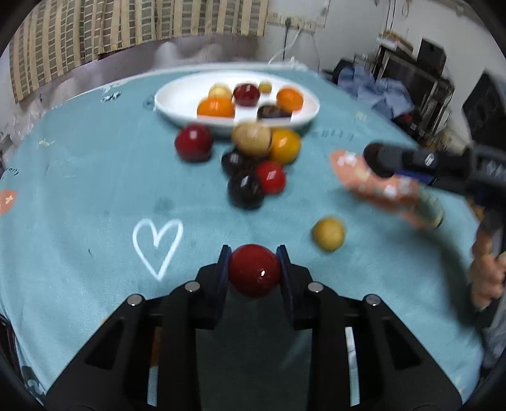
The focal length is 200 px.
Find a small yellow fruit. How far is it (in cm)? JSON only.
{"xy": [328, 234], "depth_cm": 13.3}
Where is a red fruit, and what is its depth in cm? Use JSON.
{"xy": [254, 270], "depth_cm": 9.8}
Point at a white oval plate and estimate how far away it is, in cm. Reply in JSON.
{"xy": [177, 103], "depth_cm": 27.0}
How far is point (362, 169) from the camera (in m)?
0.211
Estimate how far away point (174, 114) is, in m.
0.192
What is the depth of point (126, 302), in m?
0.060
